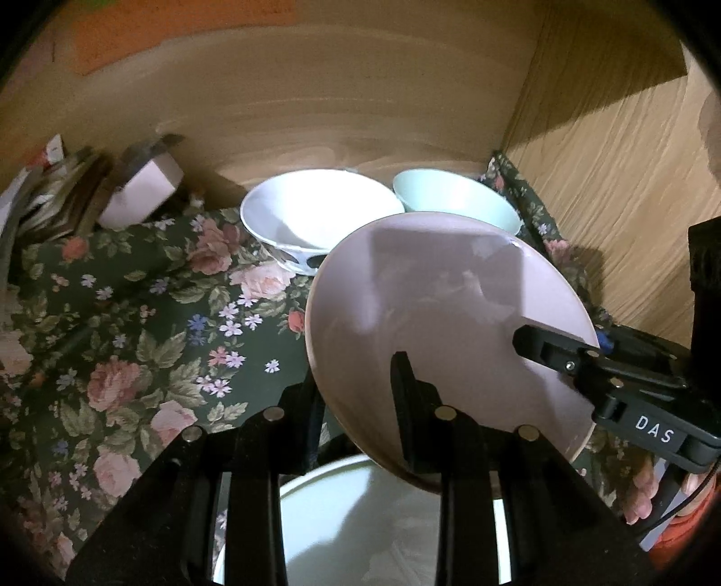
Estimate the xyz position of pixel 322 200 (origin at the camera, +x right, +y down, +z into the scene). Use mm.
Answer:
(-38, -94, 278)

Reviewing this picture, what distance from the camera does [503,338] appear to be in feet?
0.530

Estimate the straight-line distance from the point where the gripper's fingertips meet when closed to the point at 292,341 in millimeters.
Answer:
78

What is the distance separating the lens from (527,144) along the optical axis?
11.67 inches

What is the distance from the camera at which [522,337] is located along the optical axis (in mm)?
135

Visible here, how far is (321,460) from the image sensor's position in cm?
14.2

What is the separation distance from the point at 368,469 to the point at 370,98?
0.314 metres

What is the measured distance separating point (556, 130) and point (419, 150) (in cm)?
19.6

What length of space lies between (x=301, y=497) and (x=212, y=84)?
304mm

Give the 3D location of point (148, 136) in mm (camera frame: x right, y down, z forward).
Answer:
(-195, -142, 169)

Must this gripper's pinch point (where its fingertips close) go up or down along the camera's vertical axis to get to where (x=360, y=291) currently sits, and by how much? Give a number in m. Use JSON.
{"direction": "up", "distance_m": 0.034}

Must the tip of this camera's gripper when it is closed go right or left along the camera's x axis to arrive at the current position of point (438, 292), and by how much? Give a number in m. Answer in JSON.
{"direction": "right", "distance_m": 0.050}

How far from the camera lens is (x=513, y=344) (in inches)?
5.84

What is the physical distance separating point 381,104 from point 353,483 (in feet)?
1.071

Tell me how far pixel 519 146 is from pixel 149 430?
51.6 centimetres

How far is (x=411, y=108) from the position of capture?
261 mm

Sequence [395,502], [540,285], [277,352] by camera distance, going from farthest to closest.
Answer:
1. [277,352]
2. [540,285]
3. [395,502]

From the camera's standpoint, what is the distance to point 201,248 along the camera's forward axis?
0.655 ft

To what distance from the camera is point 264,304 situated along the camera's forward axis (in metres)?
0.207

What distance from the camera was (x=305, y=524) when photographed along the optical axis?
3.96 inches

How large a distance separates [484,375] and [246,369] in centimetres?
15.5

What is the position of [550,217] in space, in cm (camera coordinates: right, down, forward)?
(24.9, -9.5, 28.6)

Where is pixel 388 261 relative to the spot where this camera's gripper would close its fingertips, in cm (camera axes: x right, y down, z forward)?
(1.7, -5.1, 2.6)

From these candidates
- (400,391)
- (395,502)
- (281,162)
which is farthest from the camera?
(281,162)

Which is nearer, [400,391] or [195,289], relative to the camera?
[400,391]

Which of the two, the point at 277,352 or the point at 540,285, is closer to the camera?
the point at 540,285

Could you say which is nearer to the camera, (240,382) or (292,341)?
(240,382)
